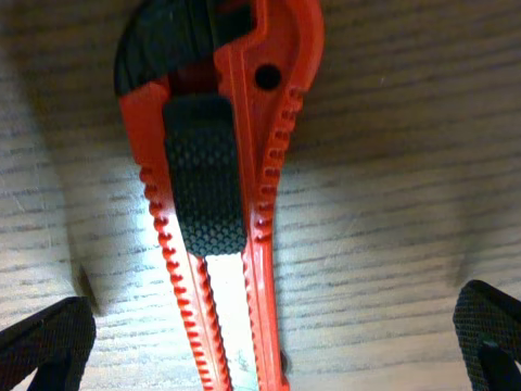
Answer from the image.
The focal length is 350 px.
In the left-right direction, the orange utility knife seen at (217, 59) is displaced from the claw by 7 millimeters left.
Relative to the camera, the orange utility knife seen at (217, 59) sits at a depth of 61 millimeters.
